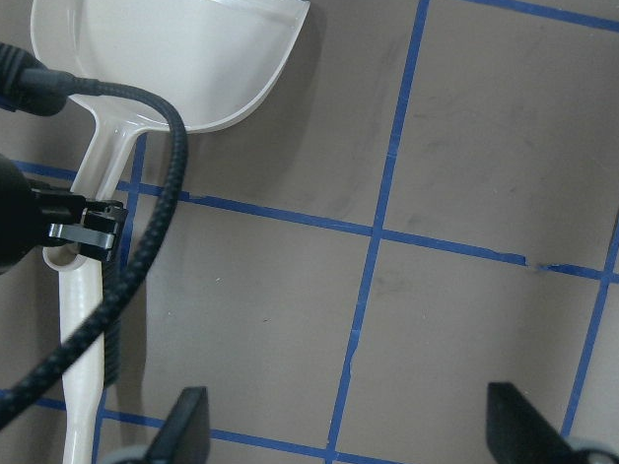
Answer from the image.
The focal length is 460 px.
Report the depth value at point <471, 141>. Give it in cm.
44.3 cm.
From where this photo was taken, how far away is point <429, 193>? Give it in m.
Its depth is about 0.449 m.
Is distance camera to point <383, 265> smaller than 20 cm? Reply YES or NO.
NO.
